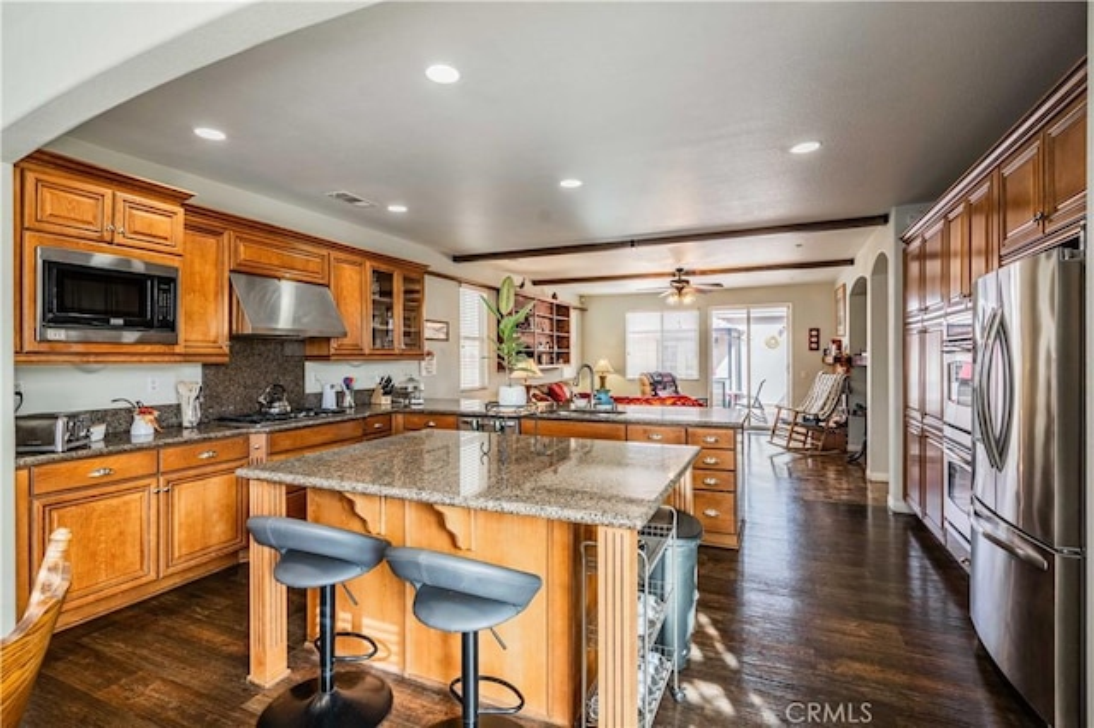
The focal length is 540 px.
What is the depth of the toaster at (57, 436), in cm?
262.1
